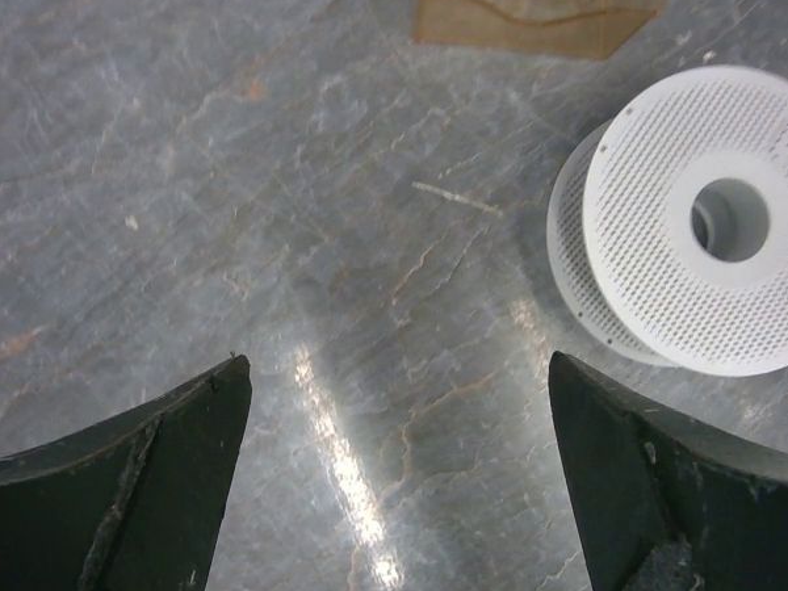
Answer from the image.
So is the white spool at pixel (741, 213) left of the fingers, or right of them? For the white spool at pixel (741, 213), it's right.
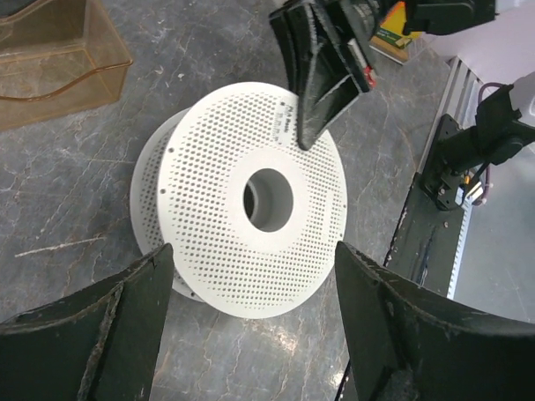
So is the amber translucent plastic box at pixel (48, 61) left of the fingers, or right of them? For the amber translucent plastic box at pixel (48, 61), it's left.
